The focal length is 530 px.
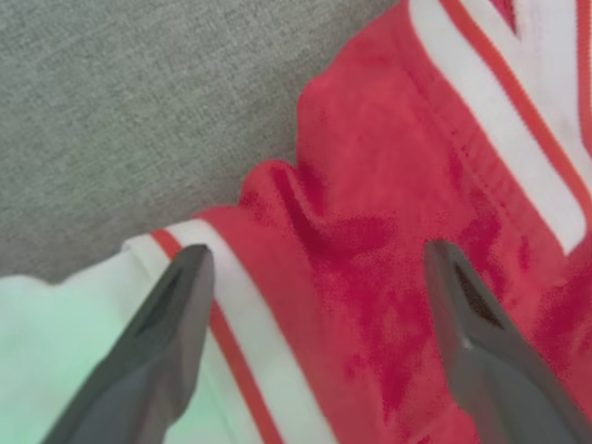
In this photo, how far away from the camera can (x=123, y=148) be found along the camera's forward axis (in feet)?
0.459

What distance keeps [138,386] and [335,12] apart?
109mm

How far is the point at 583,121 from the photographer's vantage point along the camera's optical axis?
129 millimetres

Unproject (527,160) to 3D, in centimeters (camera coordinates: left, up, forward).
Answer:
(-5.5, 1.5, 12.4)

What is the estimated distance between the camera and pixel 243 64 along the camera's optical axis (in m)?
0.141

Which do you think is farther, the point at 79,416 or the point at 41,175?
the point at 41,175

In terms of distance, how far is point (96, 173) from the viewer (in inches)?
5.51

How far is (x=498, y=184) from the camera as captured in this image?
125 mm

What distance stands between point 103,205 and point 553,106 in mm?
117

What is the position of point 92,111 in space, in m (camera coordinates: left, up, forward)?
(0.052, 0.028, 0.137)

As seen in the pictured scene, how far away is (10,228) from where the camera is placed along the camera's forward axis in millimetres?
140

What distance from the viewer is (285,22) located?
0.140 meters

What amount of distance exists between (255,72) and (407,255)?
6.3 cm

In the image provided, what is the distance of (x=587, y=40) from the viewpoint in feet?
0.414

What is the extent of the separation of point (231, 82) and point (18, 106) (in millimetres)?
53

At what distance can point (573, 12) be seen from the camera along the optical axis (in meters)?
0.124

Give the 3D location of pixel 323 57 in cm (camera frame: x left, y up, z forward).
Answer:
(-0.7, 4.5, 14.4)

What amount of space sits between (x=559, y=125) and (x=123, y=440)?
0.375 feet

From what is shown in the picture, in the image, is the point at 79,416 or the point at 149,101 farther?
the point at 149,101
